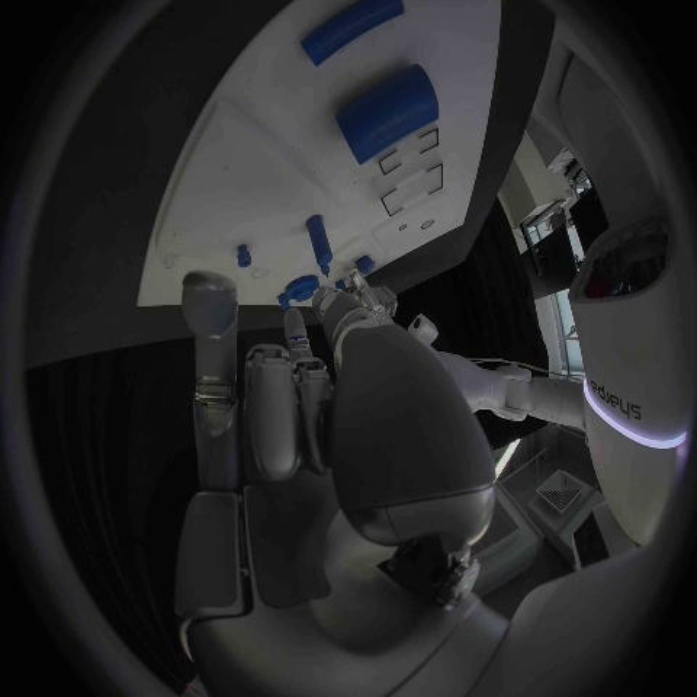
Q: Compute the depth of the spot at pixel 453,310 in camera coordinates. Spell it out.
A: one hundred thirty-one centimetres
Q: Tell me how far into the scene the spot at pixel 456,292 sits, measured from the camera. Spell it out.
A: one hundred thirty centimetres
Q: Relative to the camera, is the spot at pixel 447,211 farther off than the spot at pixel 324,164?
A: yes
